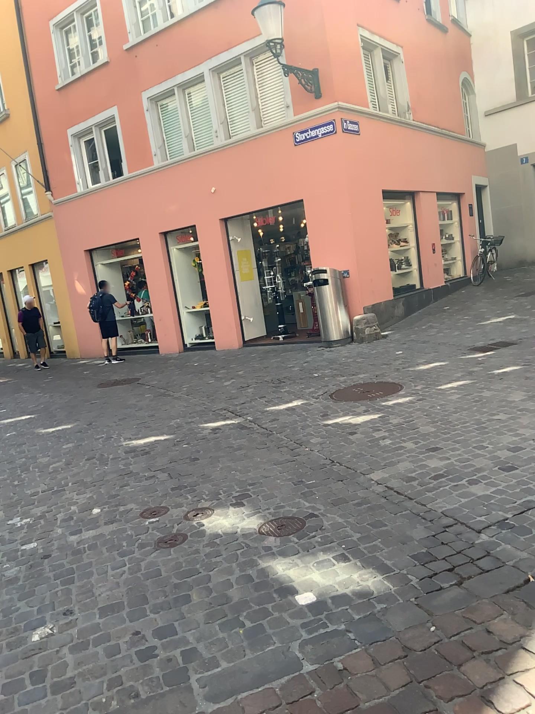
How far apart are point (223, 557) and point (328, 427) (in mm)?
2215

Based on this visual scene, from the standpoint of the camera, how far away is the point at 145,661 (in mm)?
2158

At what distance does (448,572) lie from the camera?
2480 millimetres

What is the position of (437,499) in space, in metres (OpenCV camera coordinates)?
(0.91, 0.78, 3.20)

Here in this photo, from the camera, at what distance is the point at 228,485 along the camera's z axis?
3893 millimetres

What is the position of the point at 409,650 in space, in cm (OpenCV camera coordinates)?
(48, 100, 202)

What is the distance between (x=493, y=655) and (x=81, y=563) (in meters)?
2.02

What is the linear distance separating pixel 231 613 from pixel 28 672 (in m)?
0.78

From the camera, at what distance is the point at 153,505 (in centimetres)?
370

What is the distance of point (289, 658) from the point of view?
206cm

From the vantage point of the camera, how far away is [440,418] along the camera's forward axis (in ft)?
15.2

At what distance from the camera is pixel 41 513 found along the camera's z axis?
153 inches

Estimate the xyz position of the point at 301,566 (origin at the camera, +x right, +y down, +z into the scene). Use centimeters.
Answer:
(15, 95, 268)

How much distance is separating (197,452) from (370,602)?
104 inches

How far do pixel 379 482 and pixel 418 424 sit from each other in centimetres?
118

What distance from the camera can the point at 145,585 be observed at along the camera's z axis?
8.85ft

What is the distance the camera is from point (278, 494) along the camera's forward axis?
362 cm
